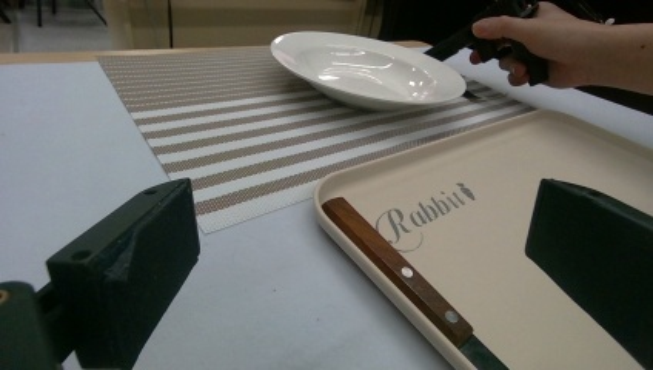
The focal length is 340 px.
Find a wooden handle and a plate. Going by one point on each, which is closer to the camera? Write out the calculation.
Wooden handle: pixel (384, 256), depth ≈ 16.8 cm
Plate: pixel (368, 73), depth ≈ 42.1 cm
Depths: 16.8 < 42.1
Closer: wooden handle
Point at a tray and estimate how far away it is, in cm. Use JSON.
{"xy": [442, 196], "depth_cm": 24.0}
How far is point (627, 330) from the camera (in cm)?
7.1
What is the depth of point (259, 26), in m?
1.595
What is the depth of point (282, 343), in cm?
14.0
